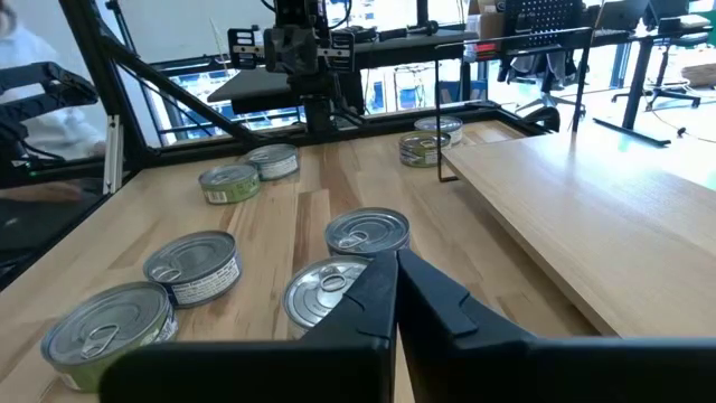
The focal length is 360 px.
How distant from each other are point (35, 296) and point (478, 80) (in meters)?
3.231

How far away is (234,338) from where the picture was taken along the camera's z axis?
0.970ft

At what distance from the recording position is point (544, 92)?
3.304 m

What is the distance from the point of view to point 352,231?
364 millimetres

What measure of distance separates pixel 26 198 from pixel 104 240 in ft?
0.929

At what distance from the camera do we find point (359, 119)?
75.5cm

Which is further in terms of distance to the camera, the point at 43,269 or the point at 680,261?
the point at 43,269

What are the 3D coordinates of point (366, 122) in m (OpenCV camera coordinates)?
(0.002, -0.165, 0.755)

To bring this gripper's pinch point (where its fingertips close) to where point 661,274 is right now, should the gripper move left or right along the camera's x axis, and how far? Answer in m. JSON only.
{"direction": "right", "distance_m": 0.194}

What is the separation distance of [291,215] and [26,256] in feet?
1.062

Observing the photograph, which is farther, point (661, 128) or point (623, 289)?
point (661, 128)

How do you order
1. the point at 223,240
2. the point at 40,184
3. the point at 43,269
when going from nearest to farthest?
the point at 223,240, the point at 43,269, the point at 40,184

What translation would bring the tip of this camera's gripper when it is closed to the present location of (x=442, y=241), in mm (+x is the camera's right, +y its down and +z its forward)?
(72, 23, 280)

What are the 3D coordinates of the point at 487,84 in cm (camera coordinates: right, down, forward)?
(105.1, -101.4, 312.7)

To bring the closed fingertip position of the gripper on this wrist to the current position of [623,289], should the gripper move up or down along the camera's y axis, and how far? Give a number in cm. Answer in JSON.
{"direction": "down", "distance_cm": 4.0}

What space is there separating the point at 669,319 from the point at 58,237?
656 millimetres

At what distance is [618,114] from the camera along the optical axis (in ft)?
10.665

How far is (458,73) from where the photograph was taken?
2.720m

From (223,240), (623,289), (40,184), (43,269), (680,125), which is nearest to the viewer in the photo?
(623,289)

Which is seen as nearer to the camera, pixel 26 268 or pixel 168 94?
pixel 26 268

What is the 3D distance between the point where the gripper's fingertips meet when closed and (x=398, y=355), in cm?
18.3

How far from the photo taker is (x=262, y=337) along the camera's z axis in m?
0.294

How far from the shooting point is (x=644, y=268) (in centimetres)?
25.7

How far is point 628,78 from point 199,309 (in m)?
4.388

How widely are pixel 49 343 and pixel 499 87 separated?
376.2 cm

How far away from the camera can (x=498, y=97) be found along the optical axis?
340.6 cm

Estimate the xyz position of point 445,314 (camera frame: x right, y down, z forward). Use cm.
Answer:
(1.5, 2.1, 6.7)
